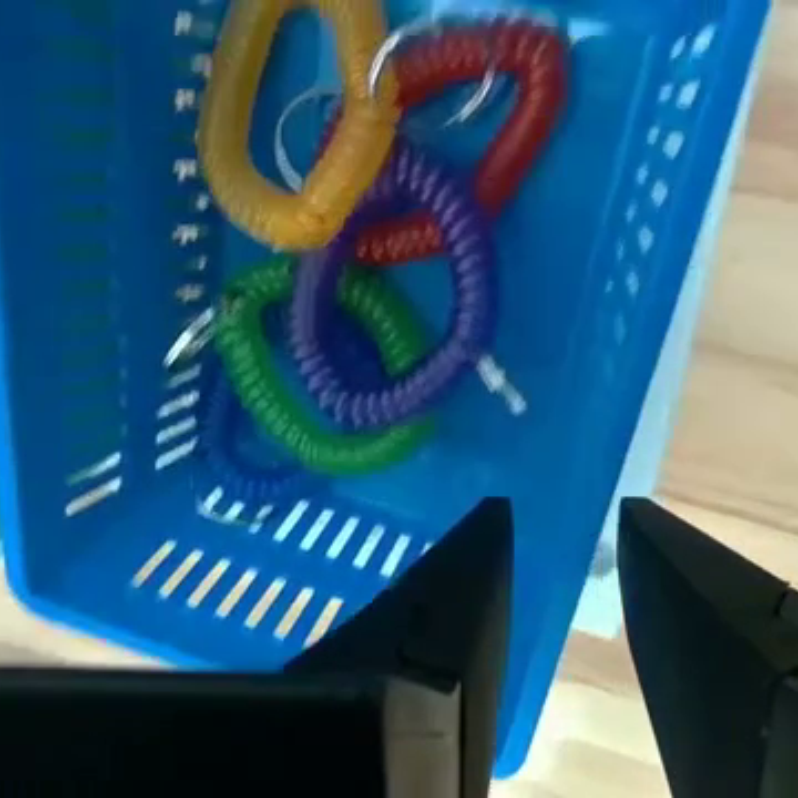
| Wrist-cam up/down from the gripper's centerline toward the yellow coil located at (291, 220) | up |
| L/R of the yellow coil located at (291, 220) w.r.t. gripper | left |
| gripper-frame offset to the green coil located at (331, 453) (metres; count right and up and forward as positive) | (-0.053, -0.020, 0.072) |
